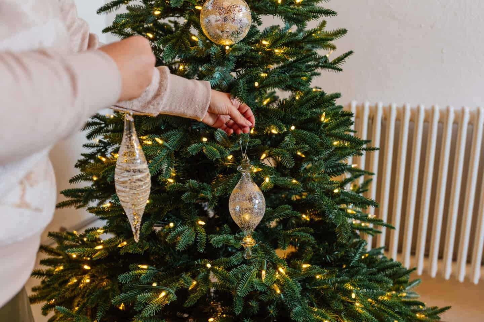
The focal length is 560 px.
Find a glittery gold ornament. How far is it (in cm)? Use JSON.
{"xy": [132, 176], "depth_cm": 96.2}
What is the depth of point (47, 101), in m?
0.70
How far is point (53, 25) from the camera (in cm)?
82.7
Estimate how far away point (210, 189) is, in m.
1.32
